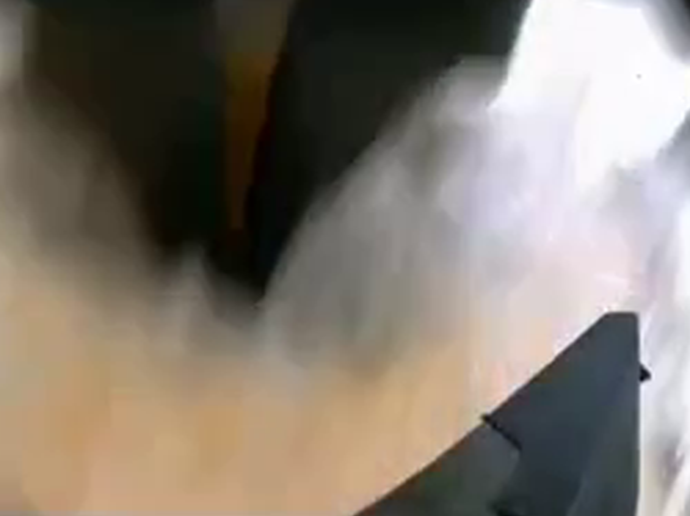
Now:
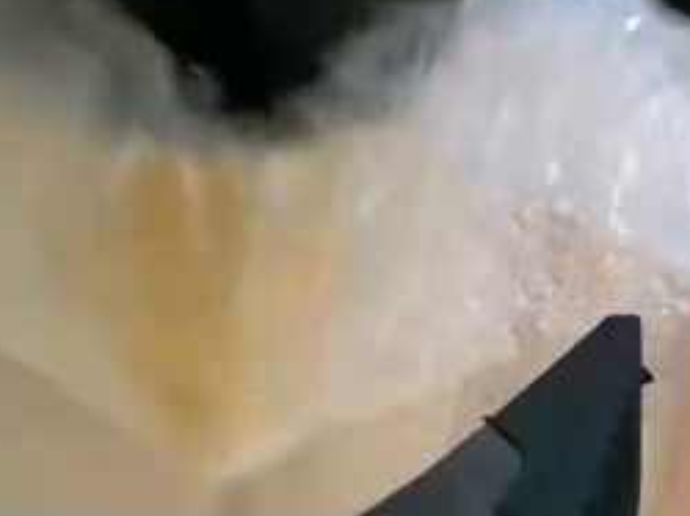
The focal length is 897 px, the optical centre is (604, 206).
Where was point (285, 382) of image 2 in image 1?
out of view
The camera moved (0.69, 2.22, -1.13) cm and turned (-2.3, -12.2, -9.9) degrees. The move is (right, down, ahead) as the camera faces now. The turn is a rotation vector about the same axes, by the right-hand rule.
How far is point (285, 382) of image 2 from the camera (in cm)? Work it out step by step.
Match in image 1: out of view, so can't triangulate
Depth ≈ 19.4 cm
